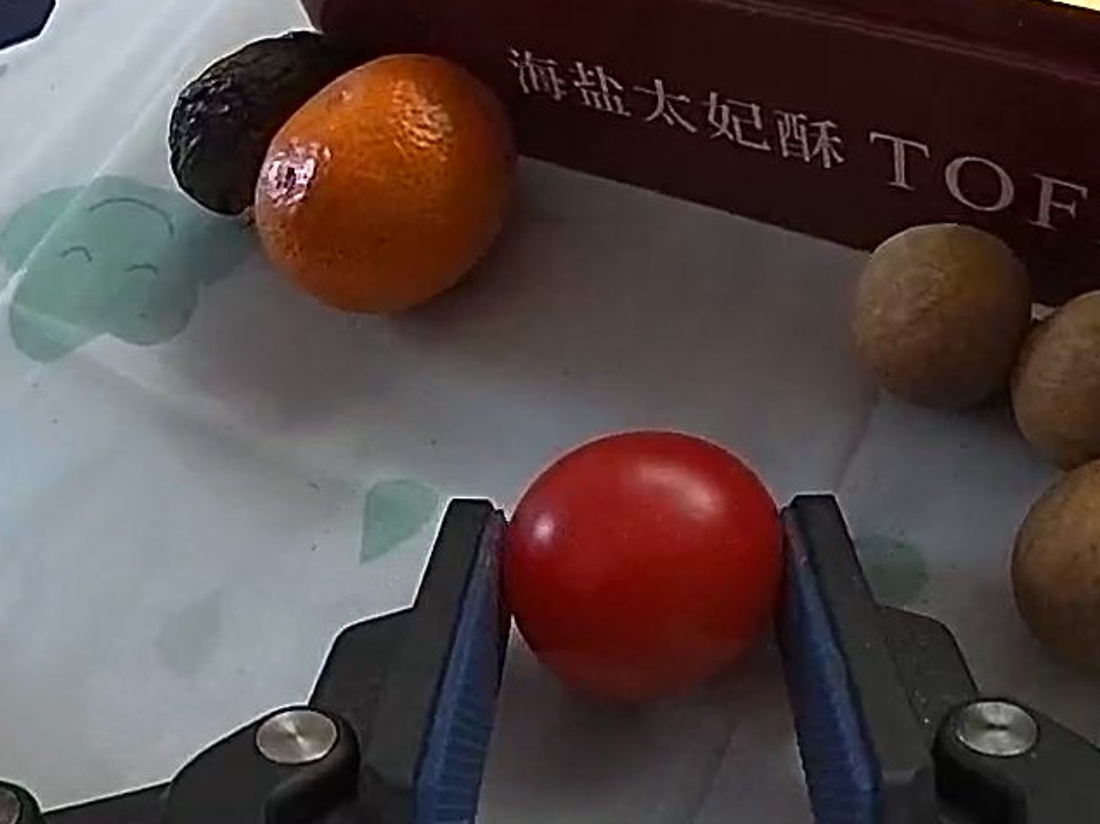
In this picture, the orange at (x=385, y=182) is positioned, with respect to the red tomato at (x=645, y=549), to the left.
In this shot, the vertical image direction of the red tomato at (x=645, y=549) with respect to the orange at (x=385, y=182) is down.
